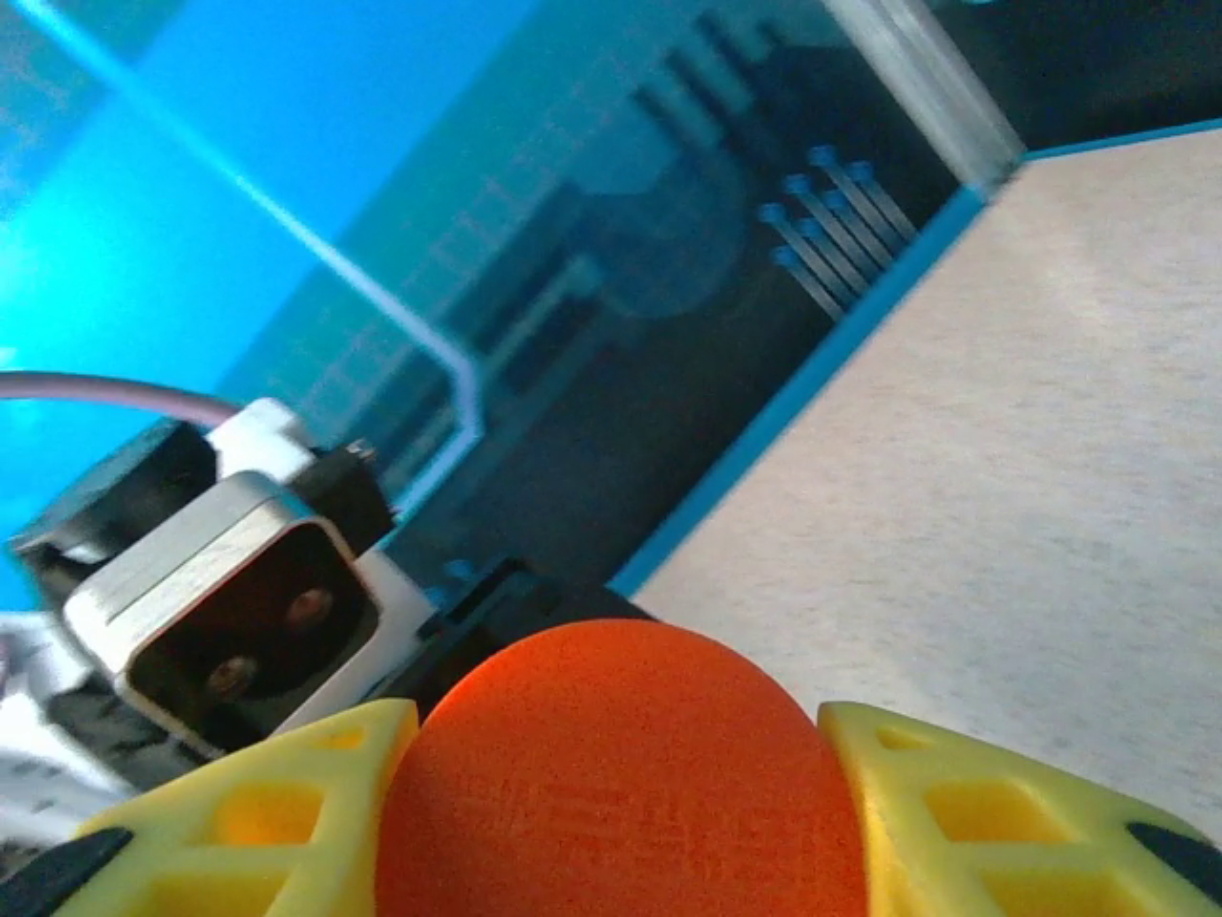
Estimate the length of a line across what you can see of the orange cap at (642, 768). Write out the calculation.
True size ≈ 4.7 cm
Opposite edges: (398, 768), (839, 768)
Size in pixels = 839 - 398 = 441 px
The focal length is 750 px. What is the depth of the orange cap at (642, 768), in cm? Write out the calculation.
Depth = focal length × true size / size in pixels = 750 × 4.7 / 441 = 8.0 cm
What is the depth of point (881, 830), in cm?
7.0
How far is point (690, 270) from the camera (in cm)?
72.1
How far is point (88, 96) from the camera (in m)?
0.57
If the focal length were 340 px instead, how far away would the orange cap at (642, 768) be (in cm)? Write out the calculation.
Depth = focal length × true size / size in pixels = 340 × 4.7 / 441 = 3.6 cm
